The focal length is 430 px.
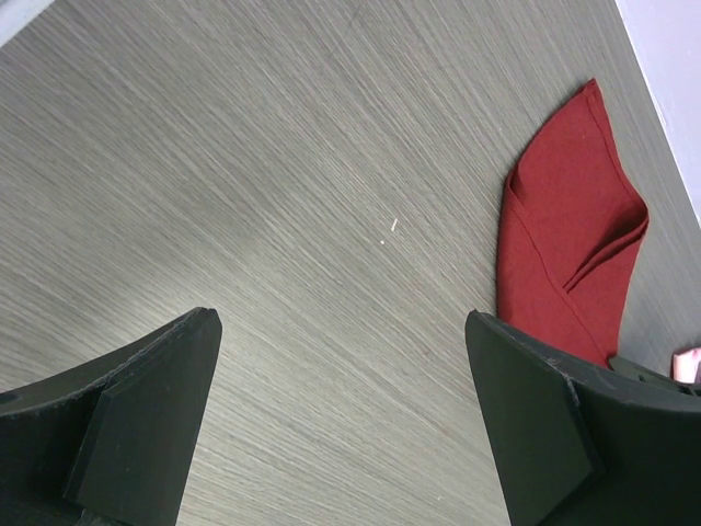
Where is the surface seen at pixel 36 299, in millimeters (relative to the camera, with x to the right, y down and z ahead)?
(-170, 19, 230)

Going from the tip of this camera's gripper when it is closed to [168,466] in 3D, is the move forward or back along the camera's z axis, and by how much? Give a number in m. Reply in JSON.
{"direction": "back", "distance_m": 0.043}

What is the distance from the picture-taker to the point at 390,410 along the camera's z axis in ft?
1.212

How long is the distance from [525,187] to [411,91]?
0.158m

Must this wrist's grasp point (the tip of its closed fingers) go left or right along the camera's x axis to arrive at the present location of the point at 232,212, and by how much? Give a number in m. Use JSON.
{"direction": "left", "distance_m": 0.074}

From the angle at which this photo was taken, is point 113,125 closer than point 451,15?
Yes

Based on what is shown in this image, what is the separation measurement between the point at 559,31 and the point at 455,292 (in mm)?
277

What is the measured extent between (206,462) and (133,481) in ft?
0.744

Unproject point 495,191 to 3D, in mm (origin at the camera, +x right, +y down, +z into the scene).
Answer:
(134, -69, 400)

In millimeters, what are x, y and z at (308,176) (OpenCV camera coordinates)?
(-30, -62, 302)

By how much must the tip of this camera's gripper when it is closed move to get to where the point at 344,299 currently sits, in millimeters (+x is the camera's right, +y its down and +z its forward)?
(-2, 8, 181)

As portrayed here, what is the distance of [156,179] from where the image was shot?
0.828ft

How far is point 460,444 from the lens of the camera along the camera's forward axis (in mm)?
422

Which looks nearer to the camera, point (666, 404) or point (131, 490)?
point (666, 404)

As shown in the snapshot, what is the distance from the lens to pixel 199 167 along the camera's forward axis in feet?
0.867

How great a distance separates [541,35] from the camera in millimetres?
405

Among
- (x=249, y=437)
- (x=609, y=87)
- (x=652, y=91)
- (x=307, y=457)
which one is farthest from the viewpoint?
(x=652, y=91)

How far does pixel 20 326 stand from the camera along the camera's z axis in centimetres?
22.7

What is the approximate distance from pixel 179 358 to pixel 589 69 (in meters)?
0.504

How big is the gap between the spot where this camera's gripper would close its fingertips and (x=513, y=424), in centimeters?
6.4

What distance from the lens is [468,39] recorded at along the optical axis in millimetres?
359

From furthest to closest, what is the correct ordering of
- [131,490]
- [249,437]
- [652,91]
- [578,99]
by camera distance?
[652,91] → [578,99] → [249,437] → [131,490]

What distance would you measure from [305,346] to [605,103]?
424 millimetres

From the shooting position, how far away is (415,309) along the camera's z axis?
1.210 feet

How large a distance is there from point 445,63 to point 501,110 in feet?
0.248

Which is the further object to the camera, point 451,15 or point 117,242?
point 451,15

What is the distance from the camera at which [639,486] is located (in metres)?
0.064
